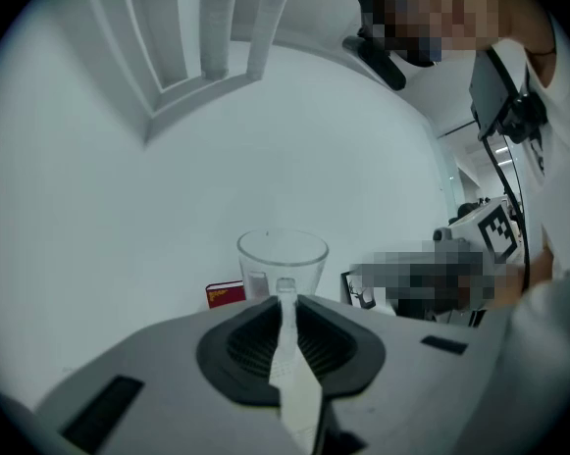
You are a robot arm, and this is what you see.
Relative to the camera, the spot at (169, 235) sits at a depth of 39.8cm.
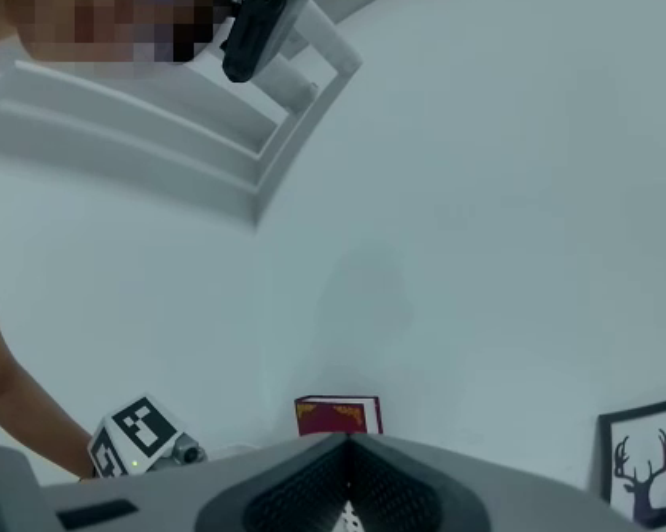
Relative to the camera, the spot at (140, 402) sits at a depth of 18.3cm.
